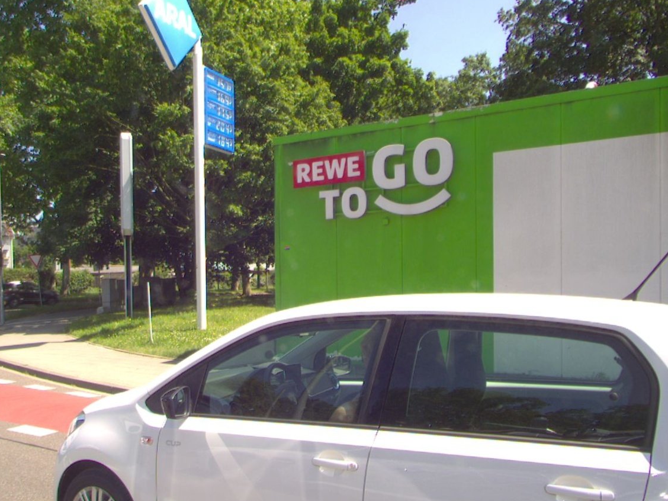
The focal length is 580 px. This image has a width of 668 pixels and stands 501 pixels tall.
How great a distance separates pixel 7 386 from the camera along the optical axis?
8.28 m

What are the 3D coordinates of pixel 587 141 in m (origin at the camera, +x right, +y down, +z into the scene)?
(3.32, -1.38, 8.46)

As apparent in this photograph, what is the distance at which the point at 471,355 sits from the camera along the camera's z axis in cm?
278

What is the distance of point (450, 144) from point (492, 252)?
1.65m

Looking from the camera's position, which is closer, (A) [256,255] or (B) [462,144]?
(B) [462,144]

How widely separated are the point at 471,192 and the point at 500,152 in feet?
2.17

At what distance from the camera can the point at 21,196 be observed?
132ft

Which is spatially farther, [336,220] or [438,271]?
[336,220]

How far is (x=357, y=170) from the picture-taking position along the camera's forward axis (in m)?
9.62

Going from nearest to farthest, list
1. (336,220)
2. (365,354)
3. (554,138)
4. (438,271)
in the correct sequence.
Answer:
(365,354) < (554,138) < (438,271) < (336,220)

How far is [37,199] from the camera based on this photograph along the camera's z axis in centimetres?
4559

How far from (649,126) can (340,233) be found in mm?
4364

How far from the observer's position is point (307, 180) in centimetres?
997

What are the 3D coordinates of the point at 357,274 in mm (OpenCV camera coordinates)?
(377, 384, 9670)

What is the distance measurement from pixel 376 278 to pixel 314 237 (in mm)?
1291

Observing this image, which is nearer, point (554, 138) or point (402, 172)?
point (554, 138)

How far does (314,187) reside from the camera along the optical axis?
32.8ft

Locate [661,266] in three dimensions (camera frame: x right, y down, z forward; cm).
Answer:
(406, 22, 805)

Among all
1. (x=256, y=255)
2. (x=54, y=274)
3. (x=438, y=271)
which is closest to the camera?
(x=438, y=271)

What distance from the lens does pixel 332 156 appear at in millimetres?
9772

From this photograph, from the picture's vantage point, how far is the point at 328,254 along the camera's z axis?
9.88 metres

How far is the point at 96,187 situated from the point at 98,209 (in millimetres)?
3360

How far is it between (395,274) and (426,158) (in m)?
1.76
